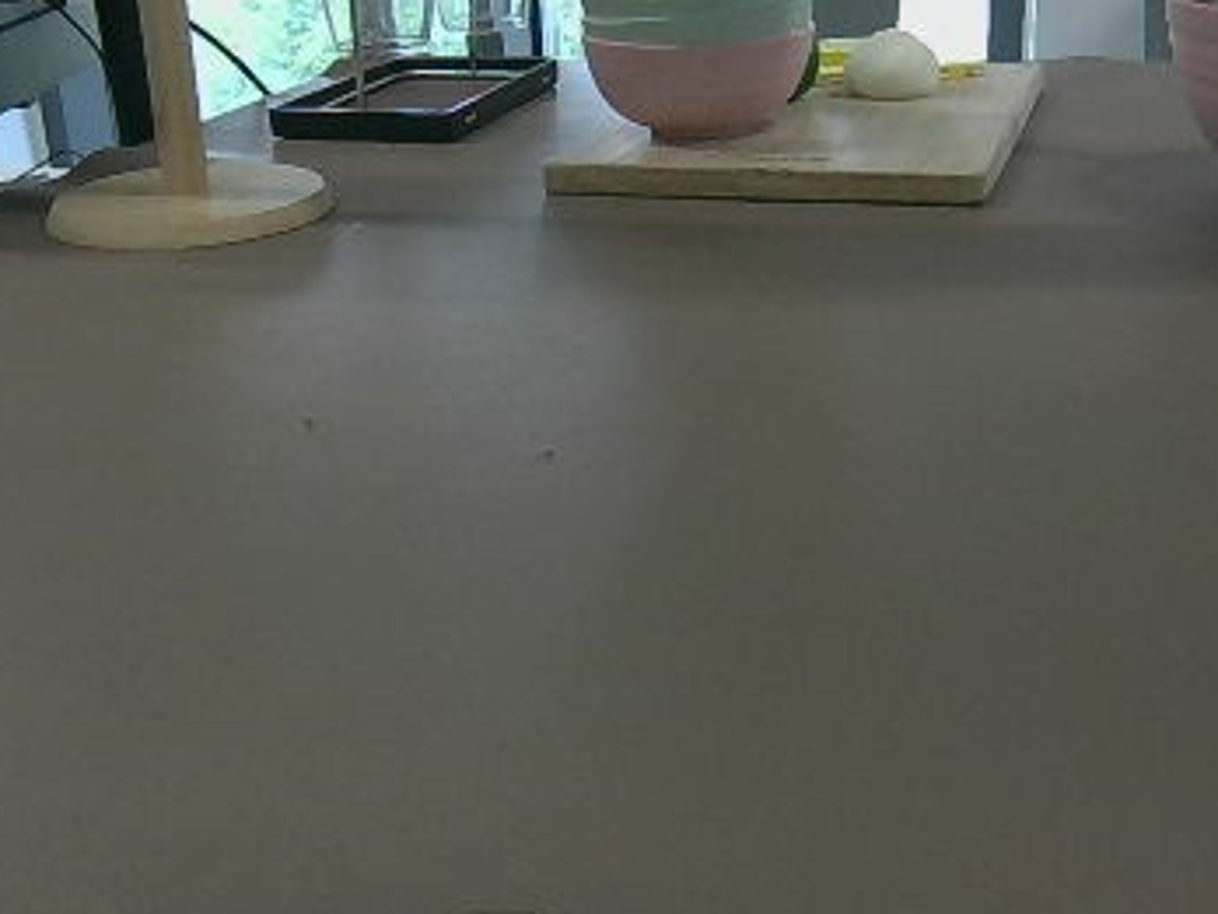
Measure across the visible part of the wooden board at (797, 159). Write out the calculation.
True size: about 26.4 cm
Endpoints: (553, 194), (1021, 128)
Size in pixels = sqrt((1021 - 553)^2 + (194 - 128)^2) = 473 px
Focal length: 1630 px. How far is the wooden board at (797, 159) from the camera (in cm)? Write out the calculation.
Depth = focal length * true size / size in pixels = 1630 * 26.4 / 473 = 91.0 cm
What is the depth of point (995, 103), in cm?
97.3
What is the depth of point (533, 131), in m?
1.04
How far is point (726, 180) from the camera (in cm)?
84.8
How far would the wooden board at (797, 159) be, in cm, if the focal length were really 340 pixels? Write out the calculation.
Depth = focal length * true size / size in pixels = 340 * 26.4 / 473 = 19.0 cm
